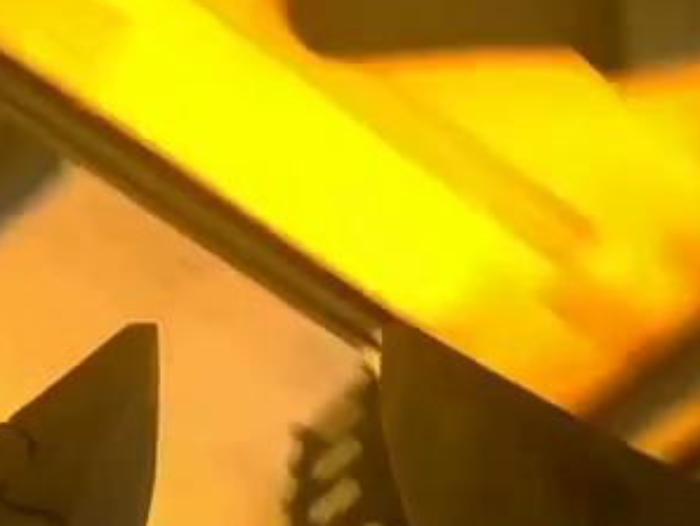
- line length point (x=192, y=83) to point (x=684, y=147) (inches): 8.9
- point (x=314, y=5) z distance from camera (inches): 13.1
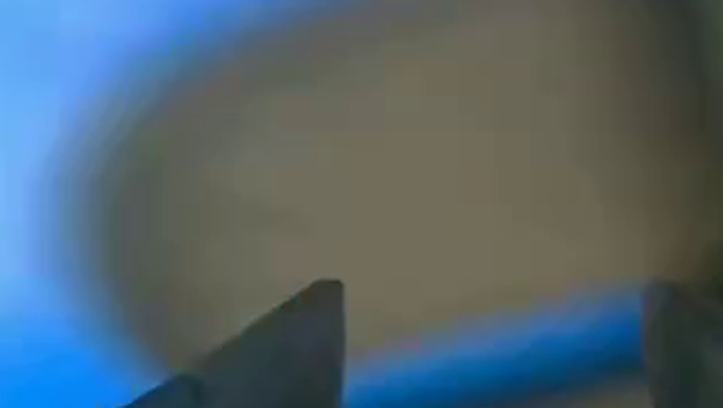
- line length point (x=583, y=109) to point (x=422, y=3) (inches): 1.7
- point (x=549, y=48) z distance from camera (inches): 6.2
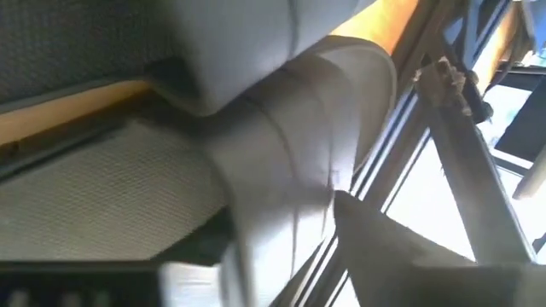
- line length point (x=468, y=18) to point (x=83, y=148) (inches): 7.8
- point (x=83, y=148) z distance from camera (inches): 3.3
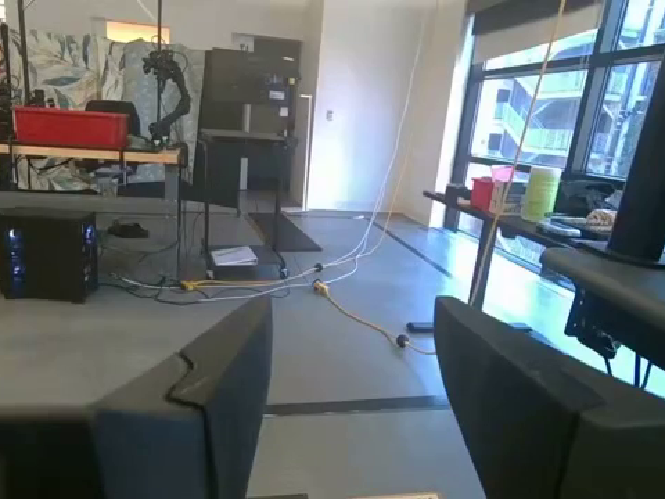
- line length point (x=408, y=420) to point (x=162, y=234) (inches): 74.9
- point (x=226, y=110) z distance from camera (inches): 114.1
